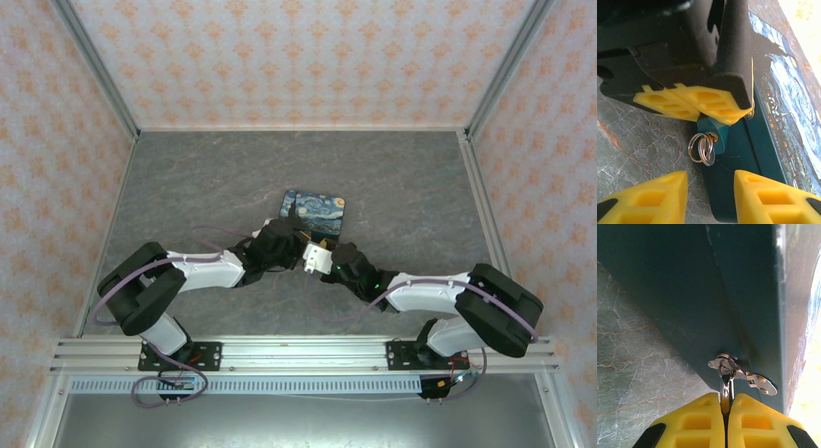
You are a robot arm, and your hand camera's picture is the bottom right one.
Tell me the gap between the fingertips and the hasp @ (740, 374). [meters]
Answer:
0.02
